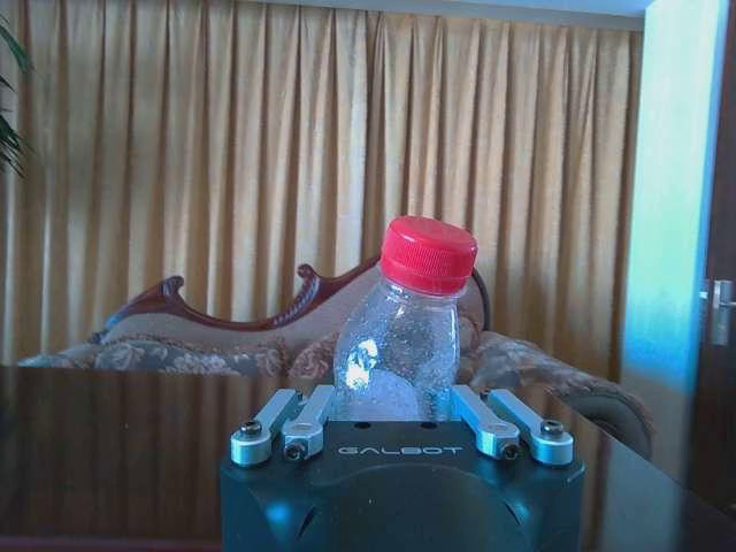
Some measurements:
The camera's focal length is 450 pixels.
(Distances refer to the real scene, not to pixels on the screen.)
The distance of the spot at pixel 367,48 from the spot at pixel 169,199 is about 1.35 meters.
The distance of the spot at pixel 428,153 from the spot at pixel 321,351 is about 1.37 meters.
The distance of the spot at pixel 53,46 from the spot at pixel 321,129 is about 1.46 meters.
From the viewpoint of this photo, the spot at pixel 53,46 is 2.34 meters away.
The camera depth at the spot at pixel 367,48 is 2.43 meters.
